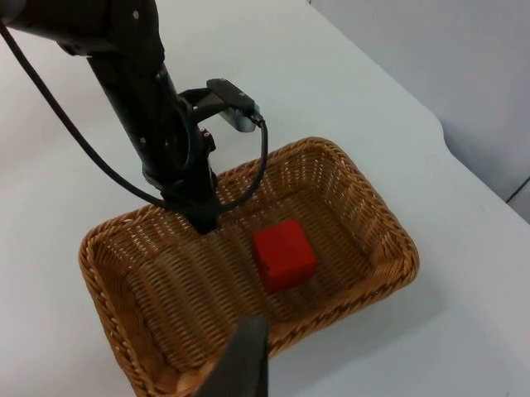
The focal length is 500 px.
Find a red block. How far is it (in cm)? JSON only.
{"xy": [284, 255], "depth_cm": 47.9}
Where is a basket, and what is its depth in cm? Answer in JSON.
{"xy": [171, 289], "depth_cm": 51.1}
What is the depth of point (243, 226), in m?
0.552
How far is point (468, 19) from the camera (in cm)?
54.9
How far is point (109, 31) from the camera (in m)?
0.329
